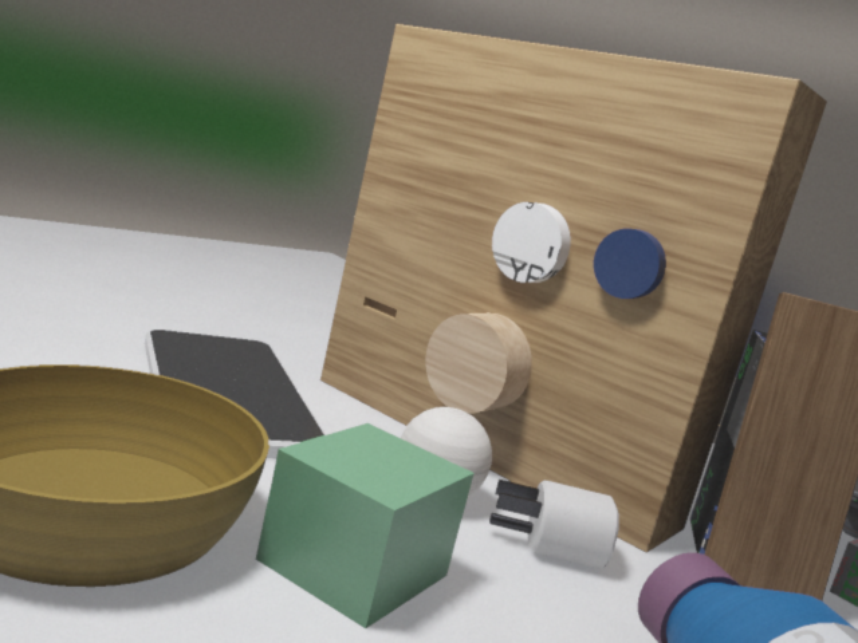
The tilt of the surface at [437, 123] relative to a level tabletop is 90°.
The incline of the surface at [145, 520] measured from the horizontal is 83°.
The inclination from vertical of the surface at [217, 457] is 22°.
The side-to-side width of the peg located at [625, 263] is 29 mm.
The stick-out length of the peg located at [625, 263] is 7 mm.
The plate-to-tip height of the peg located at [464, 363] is 21 mm.
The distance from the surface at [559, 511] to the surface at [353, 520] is 96 mm.
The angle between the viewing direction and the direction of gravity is 77°.
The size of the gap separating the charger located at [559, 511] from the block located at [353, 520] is 35 mm.
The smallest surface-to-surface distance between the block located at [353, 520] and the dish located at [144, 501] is 5 mm.
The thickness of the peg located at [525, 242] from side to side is 36 mm.
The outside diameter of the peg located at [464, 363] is 45 mm.
